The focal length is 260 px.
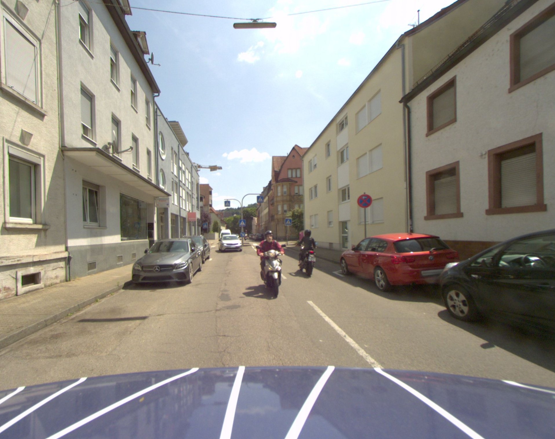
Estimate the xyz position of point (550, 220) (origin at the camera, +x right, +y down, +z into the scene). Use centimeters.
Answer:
(613, 5, 697)

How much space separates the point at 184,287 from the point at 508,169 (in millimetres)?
9708

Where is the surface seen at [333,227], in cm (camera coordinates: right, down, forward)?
(411, 68, 2110)

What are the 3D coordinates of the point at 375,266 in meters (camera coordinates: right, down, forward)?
(2.57, 1.29, 7.46)

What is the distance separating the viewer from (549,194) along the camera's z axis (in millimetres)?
6998

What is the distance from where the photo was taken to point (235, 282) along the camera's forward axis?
8656mm

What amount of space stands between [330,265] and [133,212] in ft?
41.0

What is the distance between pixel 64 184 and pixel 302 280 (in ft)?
27.3

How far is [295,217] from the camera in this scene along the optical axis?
32421 millimetres

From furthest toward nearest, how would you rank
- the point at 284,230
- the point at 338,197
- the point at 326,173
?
the point at 284,230
the point at 326,173
the point at 338,197

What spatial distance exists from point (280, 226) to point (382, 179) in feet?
121

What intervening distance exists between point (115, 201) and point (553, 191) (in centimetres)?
1389

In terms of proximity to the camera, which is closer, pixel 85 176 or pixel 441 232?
pixel 85 176

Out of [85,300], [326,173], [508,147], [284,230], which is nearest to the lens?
[85,300]

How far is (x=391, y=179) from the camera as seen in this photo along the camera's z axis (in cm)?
1349

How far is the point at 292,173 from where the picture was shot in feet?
165

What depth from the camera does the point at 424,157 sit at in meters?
11.1

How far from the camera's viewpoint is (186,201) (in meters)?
28.8

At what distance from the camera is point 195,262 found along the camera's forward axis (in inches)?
357

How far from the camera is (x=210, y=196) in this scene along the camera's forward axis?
75975 millimetres

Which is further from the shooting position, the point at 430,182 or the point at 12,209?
the point at 430,182

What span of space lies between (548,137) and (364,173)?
372 inches

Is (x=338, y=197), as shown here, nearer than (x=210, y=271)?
No
